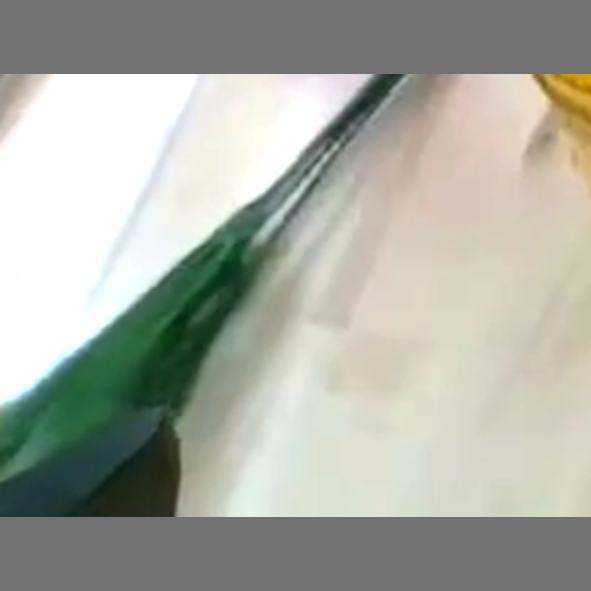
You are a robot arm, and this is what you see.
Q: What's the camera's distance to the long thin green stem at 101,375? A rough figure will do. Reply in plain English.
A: 25 centimetres from the camera.
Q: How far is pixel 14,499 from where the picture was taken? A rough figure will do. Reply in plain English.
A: Around 8 centimetres.
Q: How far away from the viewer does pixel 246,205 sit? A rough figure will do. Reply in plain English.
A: It's 27 centimetres away.
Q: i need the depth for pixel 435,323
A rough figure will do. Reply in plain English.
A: Approximately 22 centimetres.
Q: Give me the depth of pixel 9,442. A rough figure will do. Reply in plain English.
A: 26 centimetres or so.
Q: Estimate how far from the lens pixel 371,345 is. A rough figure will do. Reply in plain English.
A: That's 23 centimetres.
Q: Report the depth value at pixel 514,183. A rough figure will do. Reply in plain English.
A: Approximately 23 centimetres.
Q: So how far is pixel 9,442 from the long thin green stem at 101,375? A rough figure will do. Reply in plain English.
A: 3 centimetres or so.
